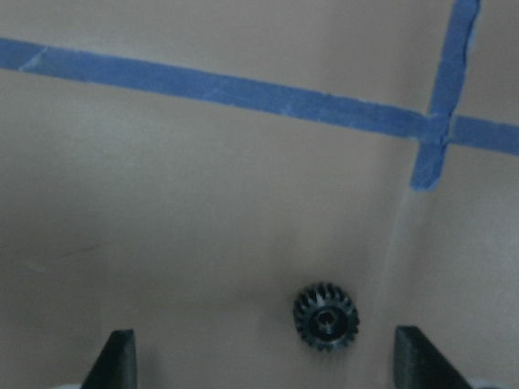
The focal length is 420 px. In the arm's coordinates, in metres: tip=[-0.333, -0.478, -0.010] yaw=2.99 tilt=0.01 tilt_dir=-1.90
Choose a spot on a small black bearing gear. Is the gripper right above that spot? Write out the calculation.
Small black bearing gear: at (324, 311)
Where the gripper would land: (261, 337)
Error right in the image ~ 0.021 m
Error up in the image ~ 0.012 m
Image right, in the arm's axes = (cos(yaw), sin(yaw)) = (cos(2.99), sin(2.99)) = (-0.989, 0.151)
Image up, in the arm's axes = (-sin(yaw), cos(yaw)) = (-0.151, -0.989)
Move = error right * image right + error up * image up = 0.021 * (-0.989, 0.151) + 0.012 * (-0.151, -0.989) = (-0.023, -0.009) m
Target = tip + move = (-0.333, -0.478) + (-0.023, -0.009) = (-0.356, -0.487) m
Length of the move = sqrt((-0.023)**2 + (-0.009)**2) = 0.025 m
Lined up (within 0.02 m)? 0.025 >= 0.02, so no
